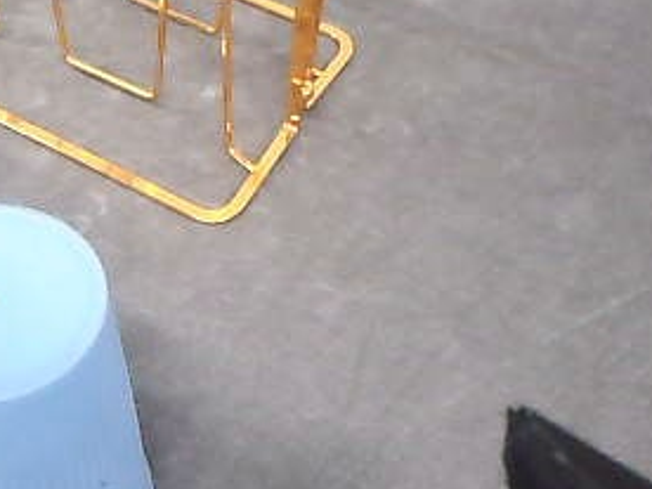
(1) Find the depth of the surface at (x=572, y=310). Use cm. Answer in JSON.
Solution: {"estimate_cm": 40.1}
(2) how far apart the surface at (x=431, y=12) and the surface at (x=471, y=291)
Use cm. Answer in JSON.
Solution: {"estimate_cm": 15.8}
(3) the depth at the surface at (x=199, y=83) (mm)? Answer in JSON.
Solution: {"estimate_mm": 447}
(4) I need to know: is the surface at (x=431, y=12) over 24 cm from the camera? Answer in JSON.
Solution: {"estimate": true}
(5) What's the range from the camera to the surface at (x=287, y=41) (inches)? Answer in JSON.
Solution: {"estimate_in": 18.6}
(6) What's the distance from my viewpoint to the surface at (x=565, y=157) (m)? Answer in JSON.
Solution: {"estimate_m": 0.450}
